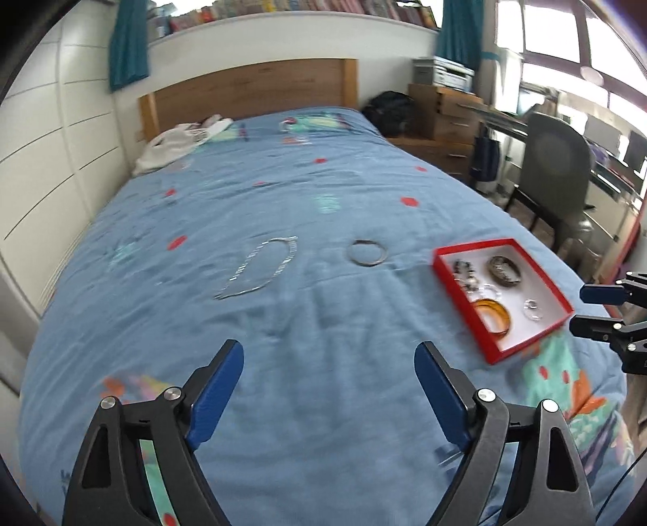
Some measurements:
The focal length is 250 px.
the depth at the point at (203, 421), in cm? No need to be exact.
6 centimetres
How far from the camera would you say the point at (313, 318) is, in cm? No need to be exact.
33 centimetres
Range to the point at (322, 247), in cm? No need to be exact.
44 centimetres
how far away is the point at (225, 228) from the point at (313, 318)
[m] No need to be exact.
0.31 metres
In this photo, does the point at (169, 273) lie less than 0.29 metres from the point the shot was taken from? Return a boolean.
false
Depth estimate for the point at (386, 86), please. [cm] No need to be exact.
147 centimetres
